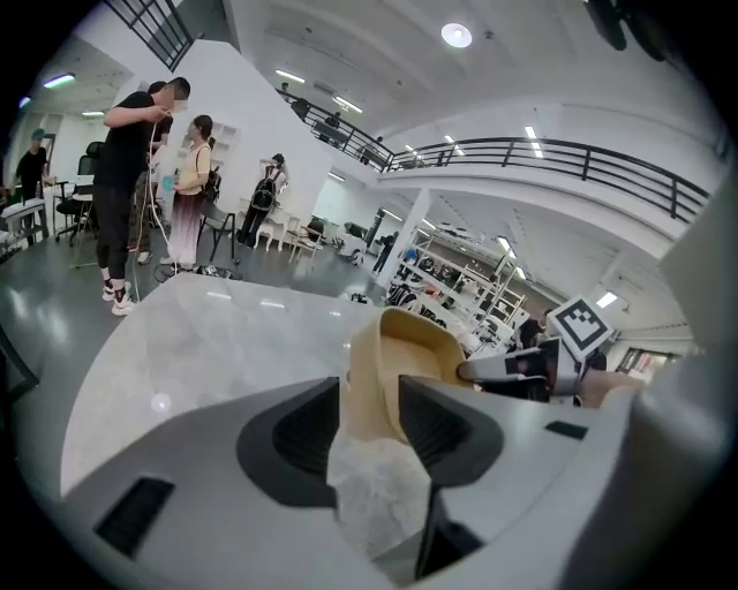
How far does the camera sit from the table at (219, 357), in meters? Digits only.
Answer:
0.251
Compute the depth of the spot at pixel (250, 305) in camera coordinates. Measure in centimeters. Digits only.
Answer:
41.6
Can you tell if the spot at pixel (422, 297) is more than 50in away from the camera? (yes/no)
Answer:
yes
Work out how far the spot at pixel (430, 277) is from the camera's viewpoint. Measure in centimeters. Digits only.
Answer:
309.8
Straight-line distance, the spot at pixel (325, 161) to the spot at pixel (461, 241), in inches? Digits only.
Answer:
114.5
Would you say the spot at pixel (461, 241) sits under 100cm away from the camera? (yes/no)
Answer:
no
